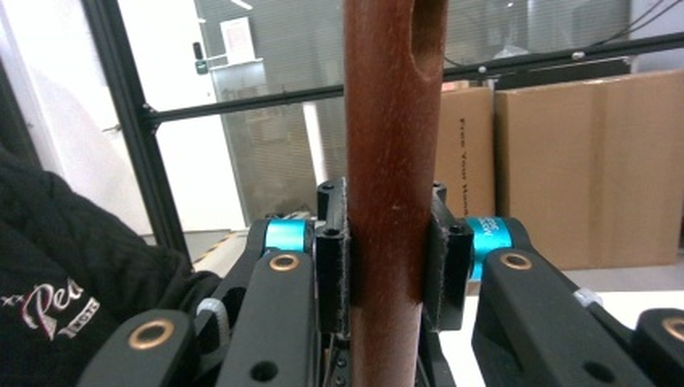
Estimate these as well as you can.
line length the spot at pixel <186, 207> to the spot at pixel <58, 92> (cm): 122
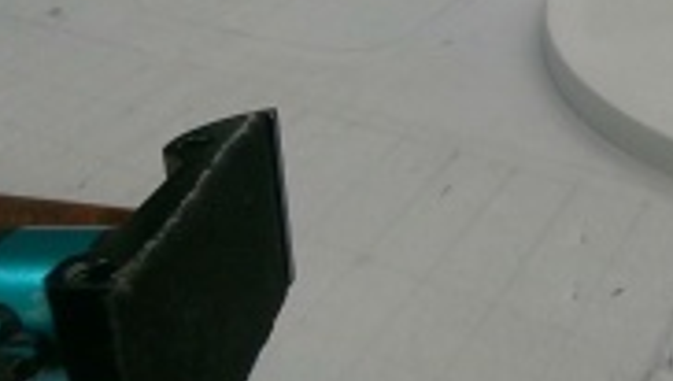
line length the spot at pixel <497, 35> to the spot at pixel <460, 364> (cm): 15
